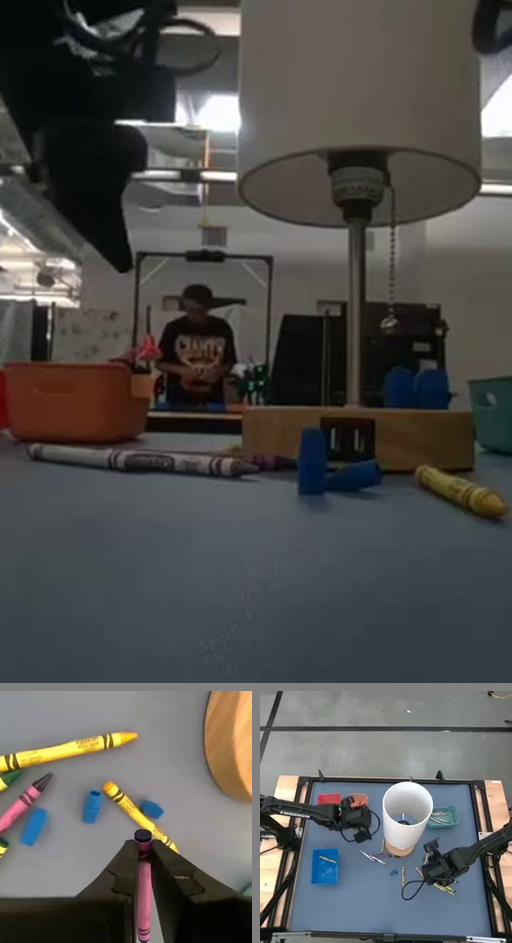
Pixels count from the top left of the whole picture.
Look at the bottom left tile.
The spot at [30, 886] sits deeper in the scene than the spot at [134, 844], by 6.2cm.
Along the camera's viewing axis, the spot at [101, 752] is 15.6cm out.
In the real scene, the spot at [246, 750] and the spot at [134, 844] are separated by 11.4cm, point to point.
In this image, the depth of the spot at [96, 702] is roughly 14.5cm.
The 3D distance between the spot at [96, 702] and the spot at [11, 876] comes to 13.1cm.
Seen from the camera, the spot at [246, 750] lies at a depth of 15.9cm.
